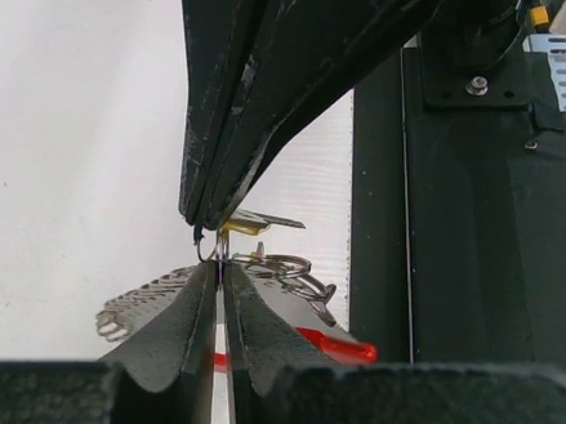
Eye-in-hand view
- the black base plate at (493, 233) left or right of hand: right
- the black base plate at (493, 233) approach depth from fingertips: 10 centimetres
